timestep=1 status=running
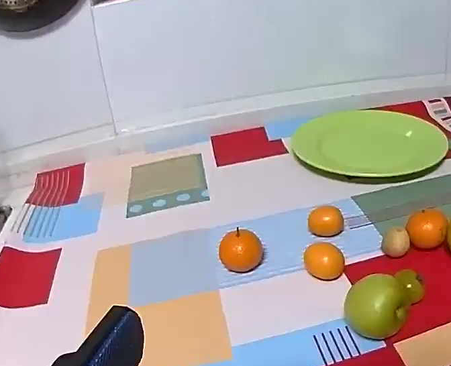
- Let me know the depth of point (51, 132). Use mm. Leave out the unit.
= 634
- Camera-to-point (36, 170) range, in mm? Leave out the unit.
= 636
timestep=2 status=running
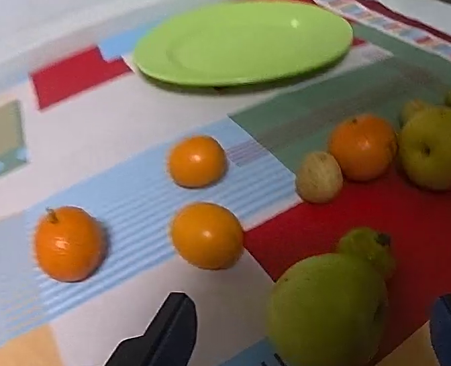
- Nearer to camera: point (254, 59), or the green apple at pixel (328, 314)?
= green apple at pixel (328, 314)
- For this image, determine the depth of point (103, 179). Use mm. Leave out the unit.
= 280
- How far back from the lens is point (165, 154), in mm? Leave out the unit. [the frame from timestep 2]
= 292
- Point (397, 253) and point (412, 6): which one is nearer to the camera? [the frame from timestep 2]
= point (397, 253)
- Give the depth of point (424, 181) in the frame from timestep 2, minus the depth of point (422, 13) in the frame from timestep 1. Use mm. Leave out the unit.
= -398
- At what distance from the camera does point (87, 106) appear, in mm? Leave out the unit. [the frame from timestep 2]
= 368
